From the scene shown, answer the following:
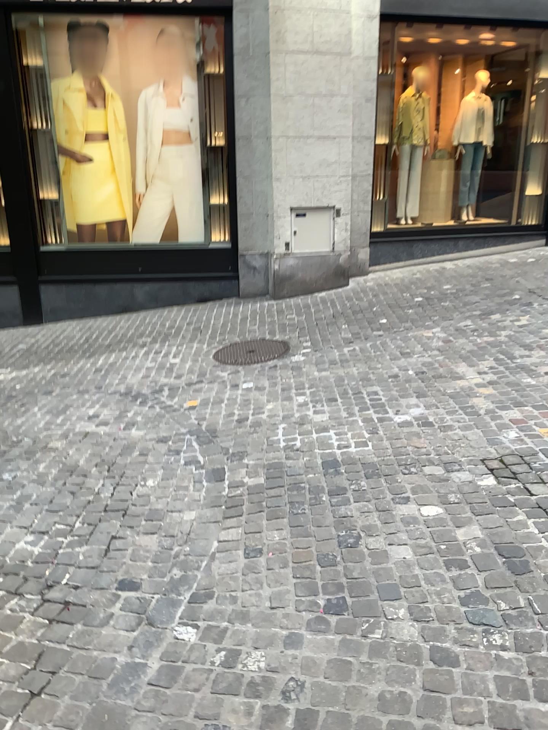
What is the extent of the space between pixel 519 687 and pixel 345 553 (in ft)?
2.71

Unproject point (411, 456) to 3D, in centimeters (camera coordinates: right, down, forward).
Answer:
(74, 53, 325)

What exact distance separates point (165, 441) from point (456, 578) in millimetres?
2026

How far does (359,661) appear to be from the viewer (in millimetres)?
1932

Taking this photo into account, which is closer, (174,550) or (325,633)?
(325,633)

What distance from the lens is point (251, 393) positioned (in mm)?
4484

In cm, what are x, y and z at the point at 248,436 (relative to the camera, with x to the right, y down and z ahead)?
(-15, 49, 375)

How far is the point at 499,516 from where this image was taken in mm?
2637

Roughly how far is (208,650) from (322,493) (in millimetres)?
1103

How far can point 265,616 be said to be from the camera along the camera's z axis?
2168mm

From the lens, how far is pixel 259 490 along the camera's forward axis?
3078 millimetres

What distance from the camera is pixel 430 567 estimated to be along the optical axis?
7.68 feet

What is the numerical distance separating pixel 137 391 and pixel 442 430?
2.39 m

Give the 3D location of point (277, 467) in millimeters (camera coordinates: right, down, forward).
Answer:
(22, 603, 3303)

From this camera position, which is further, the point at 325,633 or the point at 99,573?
the point at 99,573

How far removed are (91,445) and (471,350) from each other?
299cm

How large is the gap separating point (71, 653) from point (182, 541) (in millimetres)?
714

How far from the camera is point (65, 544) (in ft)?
8.68

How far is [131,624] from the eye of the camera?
2.16 meters

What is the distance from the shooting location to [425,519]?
266 centimetres
